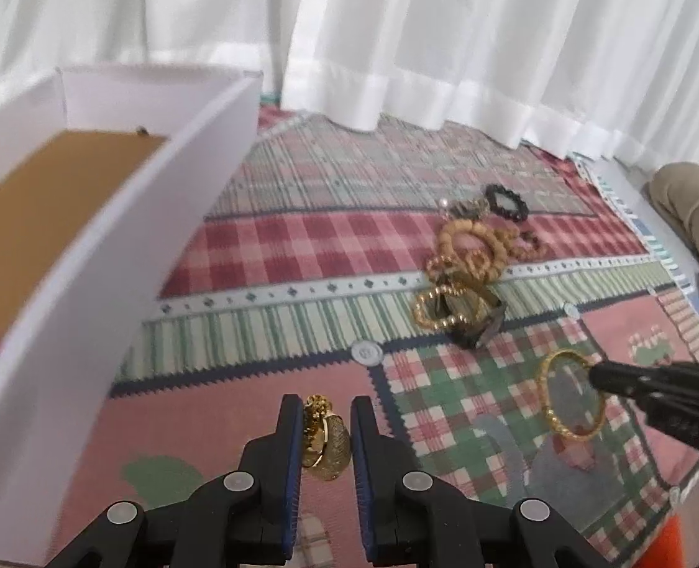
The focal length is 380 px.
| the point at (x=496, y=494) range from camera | 22cm |
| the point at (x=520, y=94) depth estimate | 57cm |
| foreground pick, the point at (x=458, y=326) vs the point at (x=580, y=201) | The point at (x=458, y=326) |
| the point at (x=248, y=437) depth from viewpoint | 22cm |
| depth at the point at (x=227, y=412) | 22cm |
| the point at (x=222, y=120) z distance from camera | 31cm |
